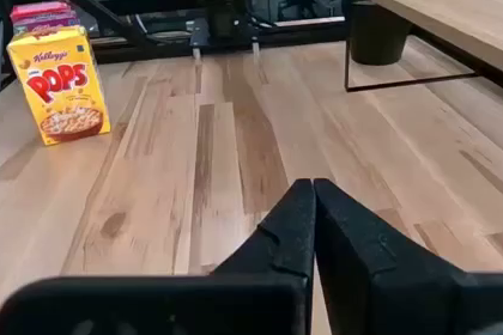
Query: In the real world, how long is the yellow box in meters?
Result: 0.126 m.
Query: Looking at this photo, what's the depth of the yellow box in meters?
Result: 0.409 m.
